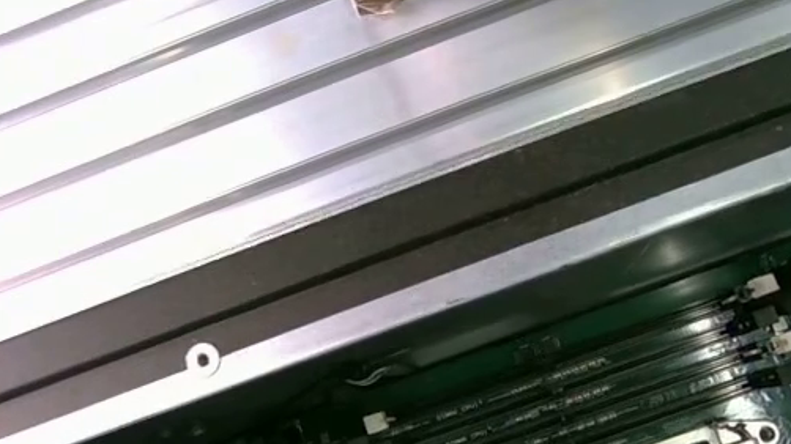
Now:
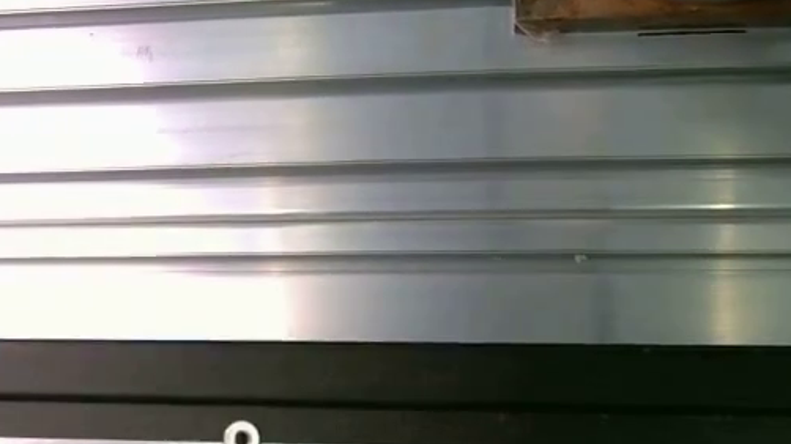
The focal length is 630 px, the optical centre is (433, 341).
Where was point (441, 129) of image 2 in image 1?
[326, 123]
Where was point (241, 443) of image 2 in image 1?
[203, 364]
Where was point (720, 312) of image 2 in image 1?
hidden
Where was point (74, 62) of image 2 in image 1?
out of view
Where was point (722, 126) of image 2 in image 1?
[574, 32]
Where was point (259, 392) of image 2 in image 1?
[205, 312]
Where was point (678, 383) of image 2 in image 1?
[555, 168]
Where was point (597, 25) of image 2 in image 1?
out of view
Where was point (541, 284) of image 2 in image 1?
hidden
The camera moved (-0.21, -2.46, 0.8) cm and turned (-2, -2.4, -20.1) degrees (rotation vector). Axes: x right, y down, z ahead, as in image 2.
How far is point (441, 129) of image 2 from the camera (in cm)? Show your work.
Match in image 1: (326, 123)
Lens distortion: small
With the camera's turn undone = (326, 123) rotated by (2, 2.4, 20.1) degrees = (437, 80)
Parallax in y = 80 - 129 = -49 px
Pixels from centre = 80 - 341 = -261 px
Depth = (focal length * move down - pixels from centre * move ahead) / parallax = (630 * (-2.46) - (-261) * 0.8) / (-49) = (-1549.8 - (-208.8)) / (-49) = -1341 / (-49) = 27.4 cm
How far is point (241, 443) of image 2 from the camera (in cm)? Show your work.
Match in image 1: (203, 364)
Lens distortion: small
With the camera's turn undone = (203, 364) rotated by (2, 2.4, 20.1) degrees = (241, 267)
Parallax in y = 267 - 443 = -176 px
Pixels from centre = 267 - 341 = -74 px
Depth = (focal length * move down - pixels from centre * move ahead) / parallax = (630 * (-2.46) - (-74) * 0.8) / (-176) = (-1549.8 - (-59.2)) / (-176) = -1490.6 / (-176) = 8.5 cm
